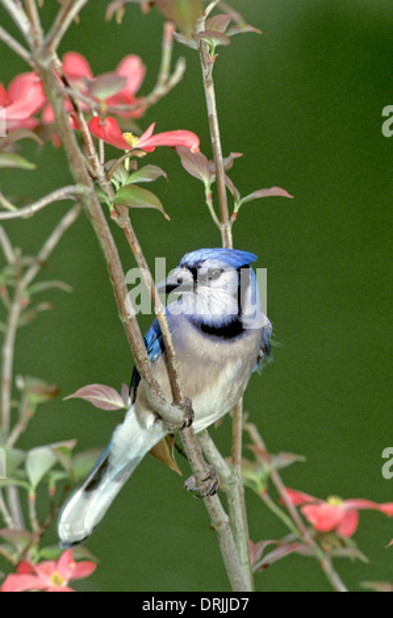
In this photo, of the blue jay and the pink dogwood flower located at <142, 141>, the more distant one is the blue jay.
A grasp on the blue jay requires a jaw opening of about three inches.
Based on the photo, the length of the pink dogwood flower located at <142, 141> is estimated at three inches.
